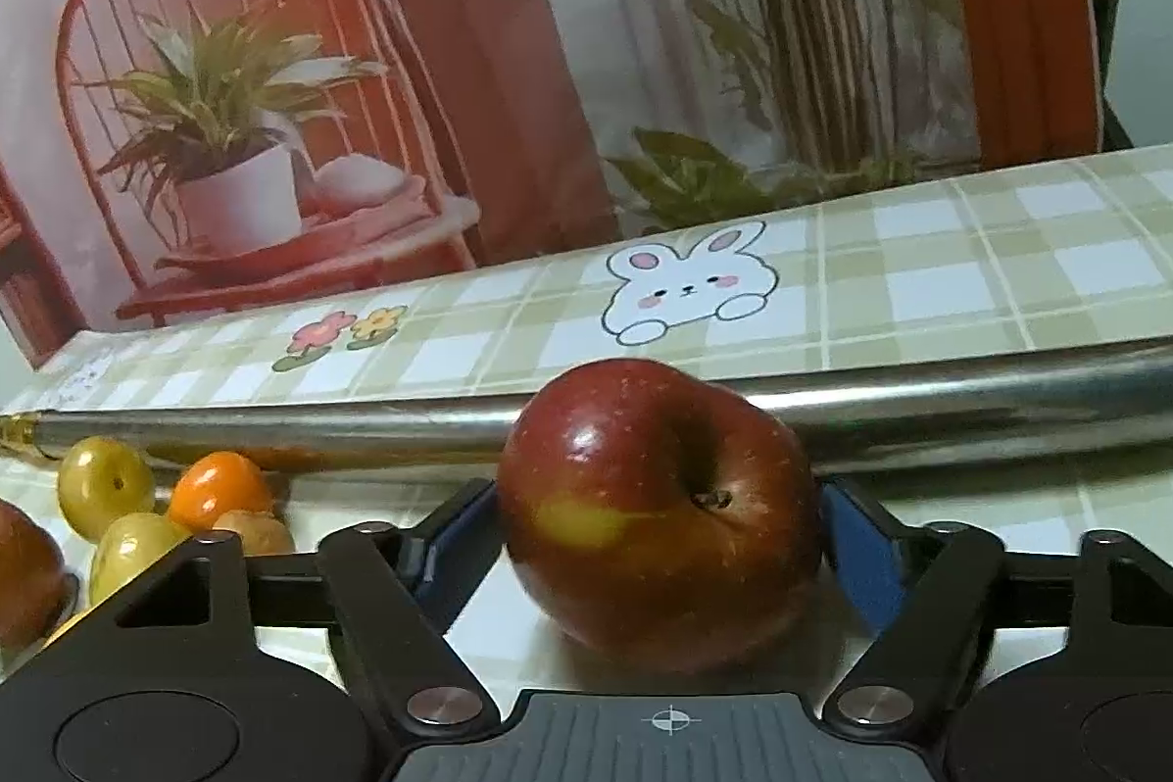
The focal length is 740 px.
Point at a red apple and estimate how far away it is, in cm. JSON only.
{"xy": [661, 501], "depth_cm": 11.5}
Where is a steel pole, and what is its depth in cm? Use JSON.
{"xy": [1088, 385], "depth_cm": 15.4}
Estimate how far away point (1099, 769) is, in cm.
4.4
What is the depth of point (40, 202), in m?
0.579
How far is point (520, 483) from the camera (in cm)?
11.8
